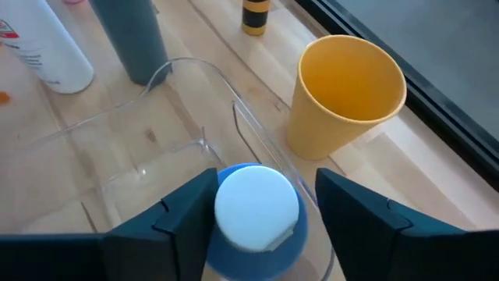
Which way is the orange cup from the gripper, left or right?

Going by the photo, right.

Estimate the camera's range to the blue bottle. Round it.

0.09 meters from the camera.

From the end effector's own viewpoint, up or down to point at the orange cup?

Up.

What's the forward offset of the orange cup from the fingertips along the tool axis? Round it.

About 0.14 meters along the axis.

